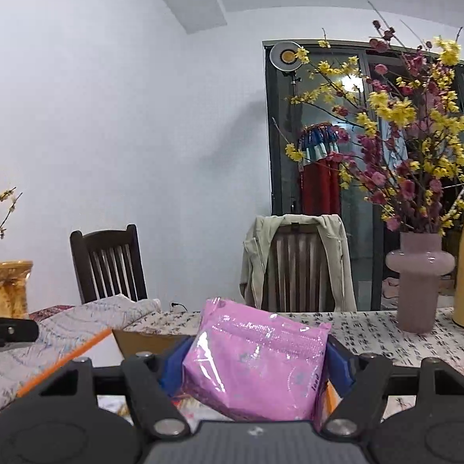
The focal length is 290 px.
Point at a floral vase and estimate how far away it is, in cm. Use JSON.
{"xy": [421, 260], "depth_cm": 49.8}
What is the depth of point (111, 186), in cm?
111.2
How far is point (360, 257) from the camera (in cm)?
210.8
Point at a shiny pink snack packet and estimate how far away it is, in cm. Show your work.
Position in the image: (252, 363)
Edges: (189, 349), (320, 381)
Size in the image = √((320 − 189)² + (381 − 349)²) = 135 px
True size ≈ 5.5 cm
Depth = focal length × true size / size in the image = 290 × 5.5 / 135 = 11.8 cm
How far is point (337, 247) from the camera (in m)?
1.331
